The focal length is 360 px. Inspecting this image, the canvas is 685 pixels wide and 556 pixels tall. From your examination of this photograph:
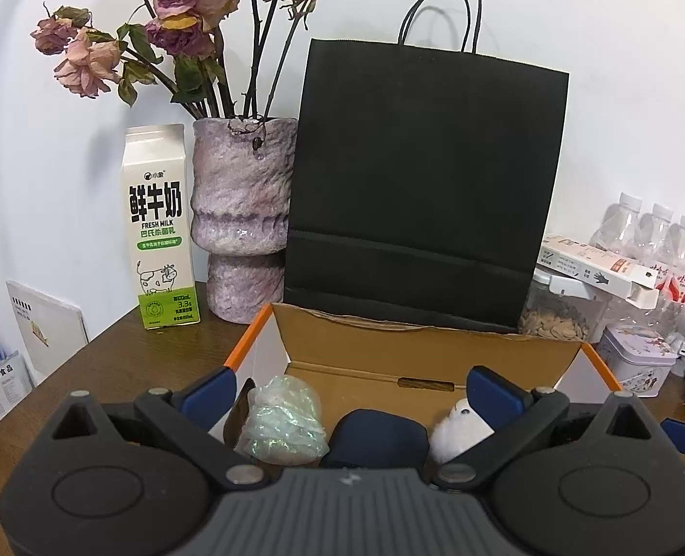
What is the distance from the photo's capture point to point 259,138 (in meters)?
0.335

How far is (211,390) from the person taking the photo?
0.376ft

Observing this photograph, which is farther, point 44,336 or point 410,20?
point 44,336

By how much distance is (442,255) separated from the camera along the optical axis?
343 millimetres

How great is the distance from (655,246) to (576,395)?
0.861 feet

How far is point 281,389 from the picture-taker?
9.59 inches

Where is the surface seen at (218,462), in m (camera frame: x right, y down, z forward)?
(-0.025, 0.037, 0.062)

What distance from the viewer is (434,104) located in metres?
0.294

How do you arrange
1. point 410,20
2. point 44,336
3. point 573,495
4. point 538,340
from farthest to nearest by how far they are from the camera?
point 44,336, point 410,20, point 538,340, point 573,495

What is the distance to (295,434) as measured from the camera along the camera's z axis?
223mm

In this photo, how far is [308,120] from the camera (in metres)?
0.327

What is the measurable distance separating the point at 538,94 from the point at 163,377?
447 mm

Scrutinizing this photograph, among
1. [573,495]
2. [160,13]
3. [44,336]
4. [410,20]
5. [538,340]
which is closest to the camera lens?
[573,495]

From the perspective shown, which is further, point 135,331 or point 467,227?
point 135,331

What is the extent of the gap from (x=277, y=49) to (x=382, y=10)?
0.467ft

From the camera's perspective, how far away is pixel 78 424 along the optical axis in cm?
7.2

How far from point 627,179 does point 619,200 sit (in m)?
0.036

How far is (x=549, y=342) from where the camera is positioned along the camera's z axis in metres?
0.315

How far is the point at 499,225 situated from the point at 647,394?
0.311 m

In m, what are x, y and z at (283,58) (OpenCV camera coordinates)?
(-0.077, -0.279, 0.394)

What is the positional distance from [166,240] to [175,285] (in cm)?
5.5

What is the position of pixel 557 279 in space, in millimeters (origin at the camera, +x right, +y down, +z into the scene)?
(218, 2, 322)
